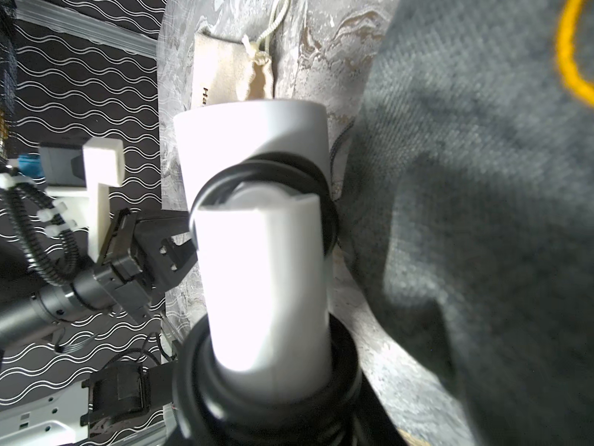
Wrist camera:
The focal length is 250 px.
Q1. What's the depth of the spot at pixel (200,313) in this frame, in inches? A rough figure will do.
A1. Looks like 16 in.

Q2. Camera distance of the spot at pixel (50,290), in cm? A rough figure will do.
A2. Around 21 cm.

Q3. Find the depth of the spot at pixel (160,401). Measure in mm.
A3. Depth: 414 mm.

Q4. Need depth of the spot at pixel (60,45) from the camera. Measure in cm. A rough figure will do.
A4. Depth: 61 cm.

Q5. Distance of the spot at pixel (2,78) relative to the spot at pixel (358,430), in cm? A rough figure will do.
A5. About 91 cm.

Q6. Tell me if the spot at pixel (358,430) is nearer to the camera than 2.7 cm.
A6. no

